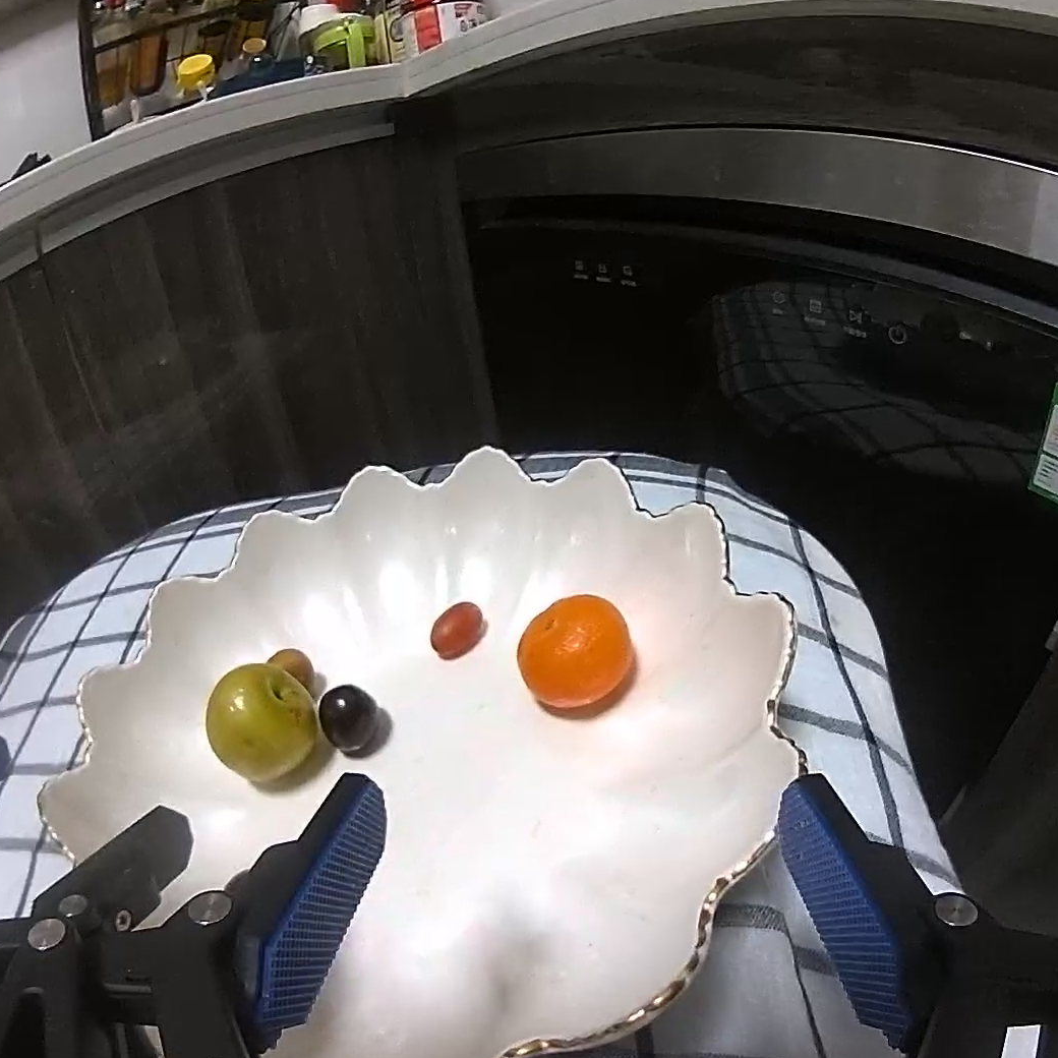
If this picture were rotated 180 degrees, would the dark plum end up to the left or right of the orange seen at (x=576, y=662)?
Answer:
right
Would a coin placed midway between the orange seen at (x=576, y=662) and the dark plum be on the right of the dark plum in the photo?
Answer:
yes
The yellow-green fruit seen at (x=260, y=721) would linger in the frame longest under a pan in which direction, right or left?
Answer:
left
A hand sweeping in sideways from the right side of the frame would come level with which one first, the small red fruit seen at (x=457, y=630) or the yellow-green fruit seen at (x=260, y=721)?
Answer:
the small red fruit
